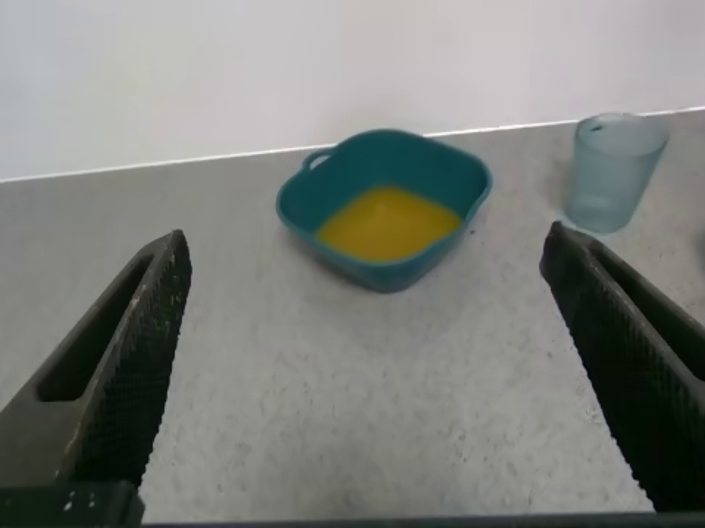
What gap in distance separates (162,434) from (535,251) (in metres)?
0.440

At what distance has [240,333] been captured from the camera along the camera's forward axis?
52.0 cm

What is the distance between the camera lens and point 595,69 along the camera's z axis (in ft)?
2.145

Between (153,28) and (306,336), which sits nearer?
(306,336)

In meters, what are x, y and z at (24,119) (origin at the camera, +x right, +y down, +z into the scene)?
(-0.550, -0.242, 0.764)

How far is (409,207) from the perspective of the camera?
0.626 metres

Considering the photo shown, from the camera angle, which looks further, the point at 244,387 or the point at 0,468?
the point at 244,387

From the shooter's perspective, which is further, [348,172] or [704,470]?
[348,172]

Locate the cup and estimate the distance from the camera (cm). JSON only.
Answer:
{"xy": [616, 170], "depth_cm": 48.6}

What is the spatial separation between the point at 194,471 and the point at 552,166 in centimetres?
56.3

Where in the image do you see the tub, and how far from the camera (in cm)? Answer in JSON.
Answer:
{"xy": [460, 167], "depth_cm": 57.3}

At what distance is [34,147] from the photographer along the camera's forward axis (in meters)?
0.801

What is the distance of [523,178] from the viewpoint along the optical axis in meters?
0.635

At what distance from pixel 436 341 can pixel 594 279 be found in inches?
15.37

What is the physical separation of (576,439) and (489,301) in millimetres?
157

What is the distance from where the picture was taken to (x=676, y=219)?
55.0 cm

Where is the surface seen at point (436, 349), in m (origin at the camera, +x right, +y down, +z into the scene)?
(0.083, 0.085, 0.475)

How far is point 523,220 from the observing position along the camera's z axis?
58.3cm

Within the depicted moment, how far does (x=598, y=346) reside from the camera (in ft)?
0.328
